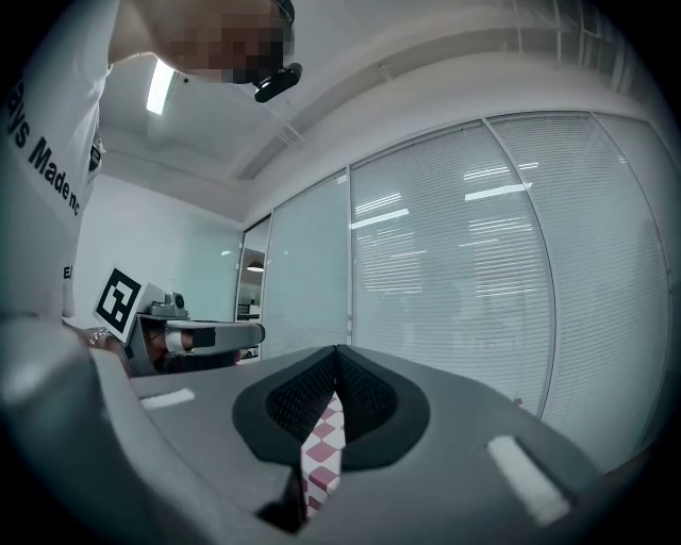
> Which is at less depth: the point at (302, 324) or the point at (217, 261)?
point at (302, 324)
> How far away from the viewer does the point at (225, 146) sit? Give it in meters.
1.96
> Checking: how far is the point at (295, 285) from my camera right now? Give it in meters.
1.43
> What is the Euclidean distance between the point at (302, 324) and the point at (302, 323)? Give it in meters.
0.01
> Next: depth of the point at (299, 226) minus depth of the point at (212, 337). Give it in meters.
1.43
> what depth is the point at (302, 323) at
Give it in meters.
1.29
